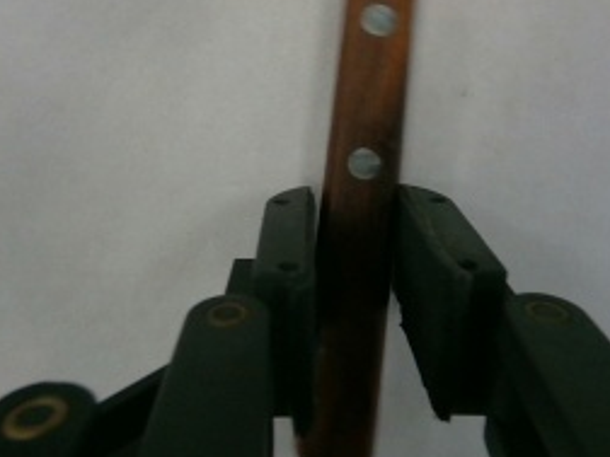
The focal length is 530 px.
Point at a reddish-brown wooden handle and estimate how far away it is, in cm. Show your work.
Position in the image: (352, 245)
Edge pixels: (320, 214), (387, 220)
Apparent size = √((387 - 320)² + (220 - 214)²) = 67 px
Actual size ≈ 1.2 cm
Distance = focal length × actual size / apparent size = 530 × 1.2 / 67 = 9.5 cm
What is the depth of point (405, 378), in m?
0.11
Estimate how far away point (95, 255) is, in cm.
11.0
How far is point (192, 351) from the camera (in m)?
0.06
